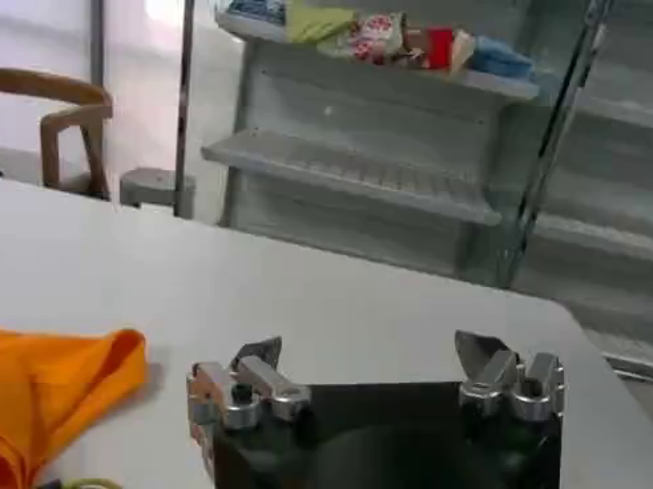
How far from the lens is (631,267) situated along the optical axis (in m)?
1.42

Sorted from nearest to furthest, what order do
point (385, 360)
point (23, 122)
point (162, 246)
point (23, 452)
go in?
point (23, 452) < point (385, 360) < point (162, 246) < point (23, 122)

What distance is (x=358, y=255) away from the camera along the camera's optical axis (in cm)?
171.1

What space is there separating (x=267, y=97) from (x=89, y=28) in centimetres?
86.6

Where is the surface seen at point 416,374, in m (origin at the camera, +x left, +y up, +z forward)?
(-0.085, -0.121, 0.405)

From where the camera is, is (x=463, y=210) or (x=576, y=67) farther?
(x=463, y=210)

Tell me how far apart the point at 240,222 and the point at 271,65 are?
0.59 meters

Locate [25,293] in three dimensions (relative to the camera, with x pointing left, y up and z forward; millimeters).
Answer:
(276, -45, 425)

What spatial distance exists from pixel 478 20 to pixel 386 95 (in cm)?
38.2

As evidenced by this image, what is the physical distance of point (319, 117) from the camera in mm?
1598

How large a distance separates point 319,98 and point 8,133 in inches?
55.68

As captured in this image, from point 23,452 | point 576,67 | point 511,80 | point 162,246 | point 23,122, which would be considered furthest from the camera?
point 23,122

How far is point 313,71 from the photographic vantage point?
1548mm

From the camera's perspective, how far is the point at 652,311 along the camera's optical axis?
4.820ft

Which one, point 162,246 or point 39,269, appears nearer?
point 39,269

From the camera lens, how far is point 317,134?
162.2cm

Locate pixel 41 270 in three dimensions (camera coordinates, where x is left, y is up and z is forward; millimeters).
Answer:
(286, -26, 465)

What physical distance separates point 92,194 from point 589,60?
166.5 cm

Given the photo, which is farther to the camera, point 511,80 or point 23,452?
point 511,80

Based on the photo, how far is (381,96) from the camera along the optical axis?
1.53 meters

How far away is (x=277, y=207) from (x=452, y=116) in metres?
0.73

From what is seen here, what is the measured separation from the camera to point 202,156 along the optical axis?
1352 mm

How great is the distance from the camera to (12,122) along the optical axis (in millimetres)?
1982
